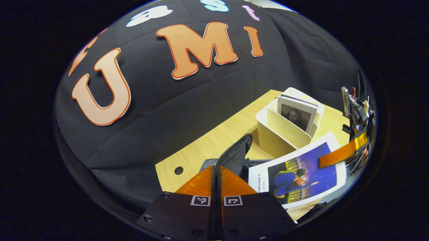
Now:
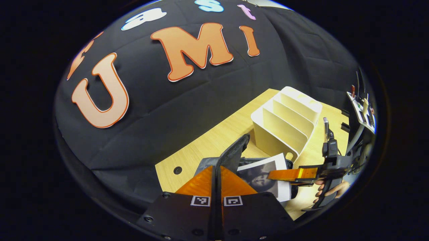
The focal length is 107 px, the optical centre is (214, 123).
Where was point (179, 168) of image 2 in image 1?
[180, 168]
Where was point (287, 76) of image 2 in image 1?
[289, 77]
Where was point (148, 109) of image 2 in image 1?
[150, 107]
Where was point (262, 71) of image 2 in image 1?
[265, 72]
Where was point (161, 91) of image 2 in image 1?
[165, 89]
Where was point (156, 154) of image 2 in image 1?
[156, 153]
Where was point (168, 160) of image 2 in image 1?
[169, 159]
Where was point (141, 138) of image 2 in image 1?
[142, 137]
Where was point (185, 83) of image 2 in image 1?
[189, 81]
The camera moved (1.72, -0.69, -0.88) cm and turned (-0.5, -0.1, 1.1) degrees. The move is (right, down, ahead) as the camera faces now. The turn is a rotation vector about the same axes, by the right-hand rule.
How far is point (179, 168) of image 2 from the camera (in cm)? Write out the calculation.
In image 1: (180, 168)
Lens distortion: too large to triangulate
Estimated depth ≈ 53.9 cm
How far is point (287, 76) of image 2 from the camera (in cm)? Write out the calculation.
In image 1: (289, 77)
Lens distortion: too large to triangulate
Estimated depth ≈ 91.1 cm
